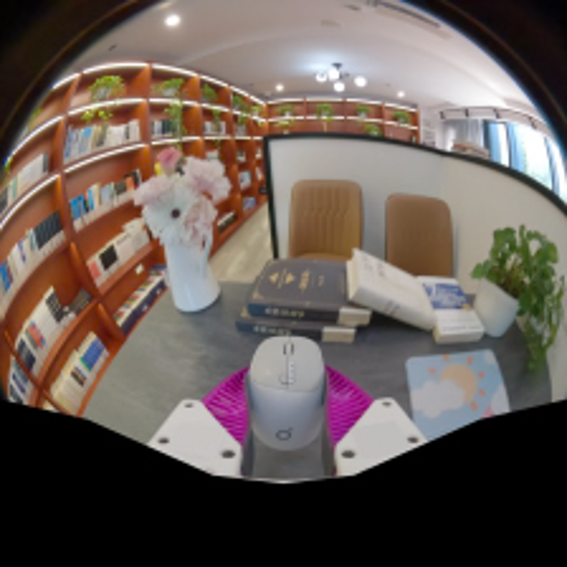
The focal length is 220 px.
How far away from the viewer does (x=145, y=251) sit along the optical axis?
4.907ft

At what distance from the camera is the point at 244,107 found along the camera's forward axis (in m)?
2.656

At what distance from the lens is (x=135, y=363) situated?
1.232 ft

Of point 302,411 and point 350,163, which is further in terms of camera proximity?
point 350,163

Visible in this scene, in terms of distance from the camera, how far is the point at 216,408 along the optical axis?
0.312 feet

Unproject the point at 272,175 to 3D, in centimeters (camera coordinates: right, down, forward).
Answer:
(-7.5, -67.1, 127.8)

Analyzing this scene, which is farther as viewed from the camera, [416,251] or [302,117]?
[302,117]

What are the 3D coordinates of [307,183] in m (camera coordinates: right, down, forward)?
(0.131, -0.557, 1.152)

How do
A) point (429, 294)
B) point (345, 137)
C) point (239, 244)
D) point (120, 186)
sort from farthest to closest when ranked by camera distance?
point (239, 244) > point (120, 186) > point (345, 137) > point (429, 294)

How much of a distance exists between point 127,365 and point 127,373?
22 mm

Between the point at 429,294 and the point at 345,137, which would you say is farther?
the point at 345,137

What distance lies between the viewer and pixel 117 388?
31.5 centimetres

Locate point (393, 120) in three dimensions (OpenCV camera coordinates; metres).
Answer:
(2.136, -3.171, 2.993)

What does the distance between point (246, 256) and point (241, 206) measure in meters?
1.137

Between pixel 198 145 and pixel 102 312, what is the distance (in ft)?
6.138

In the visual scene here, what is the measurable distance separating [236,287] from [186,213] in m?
0.271

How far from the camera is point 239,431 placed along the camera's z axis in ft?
0.258

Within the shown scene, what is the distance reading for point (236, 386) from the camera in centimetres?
12.0

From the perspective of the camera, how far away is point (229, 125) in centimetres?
239.7

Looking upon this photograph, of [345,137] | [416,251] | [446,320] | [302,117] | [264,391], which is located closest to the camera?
[264,391]

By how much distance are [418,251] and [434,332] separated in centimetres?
67.3

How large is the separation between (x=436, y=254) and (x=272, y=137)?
114.2cm

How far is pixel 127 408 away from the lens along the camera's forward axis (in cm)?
28.2
